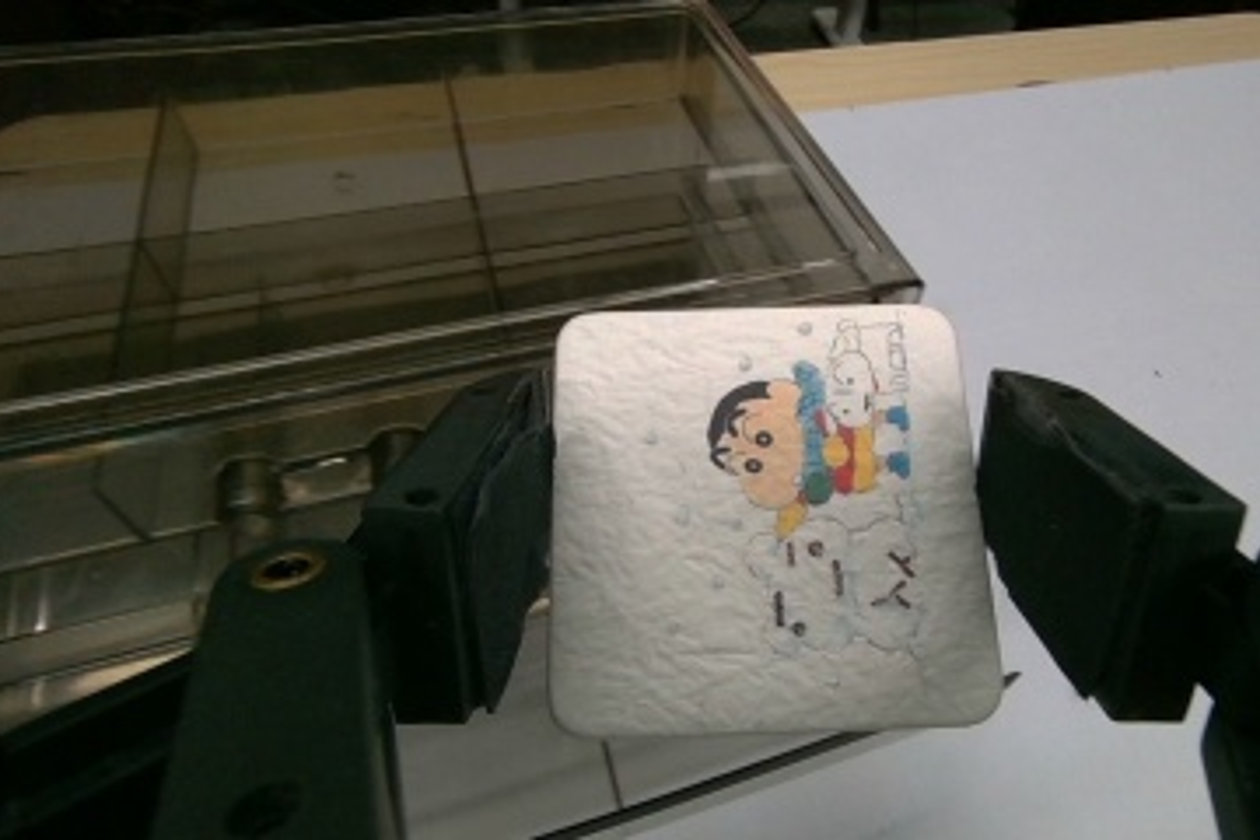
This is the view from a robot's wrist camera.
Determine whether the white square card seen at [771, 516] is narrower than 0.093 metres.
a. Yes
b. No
a
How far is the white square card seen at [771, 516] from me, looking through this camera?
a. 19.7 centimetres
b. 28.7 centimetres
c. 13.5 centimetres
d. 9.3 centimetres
d
